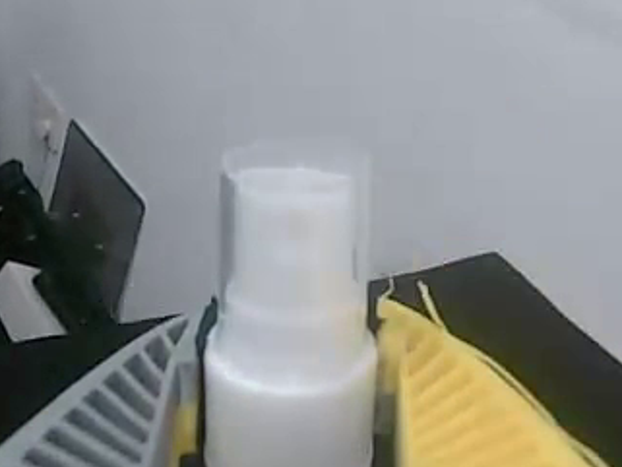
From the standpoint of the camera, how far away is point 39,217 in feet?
5.041

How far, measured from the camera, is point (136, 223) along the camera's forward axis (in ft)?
4.265

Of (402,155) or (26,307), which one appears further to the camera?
(26,307)

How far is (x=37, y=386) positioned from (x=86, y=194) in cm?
92.6

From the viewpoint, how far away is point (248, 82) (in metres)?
1.048

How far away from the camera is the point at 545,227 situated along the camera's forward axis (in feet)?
2.455

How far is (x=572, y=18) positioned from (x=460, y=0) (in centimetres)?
12.1

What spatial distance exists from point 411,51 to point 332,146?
0.156 meters

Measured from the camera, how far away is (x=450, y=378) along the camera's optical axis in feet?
0.374

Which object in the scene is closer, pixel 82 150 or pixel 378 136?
pixel 378 136

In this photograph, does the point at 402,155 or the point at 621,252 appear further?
the point at 402,155

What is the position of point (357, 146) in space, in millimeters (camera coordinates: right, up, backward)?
(49, 91, -918)

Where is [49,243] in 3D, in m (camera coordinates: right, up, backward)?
(-0.441, -0.015, -1.505)

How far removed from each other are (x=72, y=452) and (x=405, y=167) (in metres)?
0.785

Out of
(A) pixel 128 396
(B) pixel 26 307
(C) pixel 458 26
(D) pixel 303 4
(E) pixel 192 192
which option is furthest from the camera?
(B) pixel 26 307

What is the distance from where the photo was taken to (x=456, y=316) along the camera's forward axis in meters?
0.695

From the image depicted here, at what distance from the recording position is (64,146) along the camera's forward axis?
145.9cm

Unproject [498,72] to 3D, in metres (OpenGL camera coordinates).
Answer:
(0.165, 0.141, -0.762)

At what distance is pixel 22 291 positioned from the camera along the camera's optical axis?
4.674 feet

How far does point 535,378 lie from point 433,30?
34.0cm

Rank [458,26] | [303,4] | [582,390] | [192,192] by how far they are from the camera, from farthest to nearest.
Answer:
1. [192,192]
2. [303,4]
3. [458,26]
4. [582,390]

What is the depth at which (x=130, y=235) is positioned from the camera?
1.320m
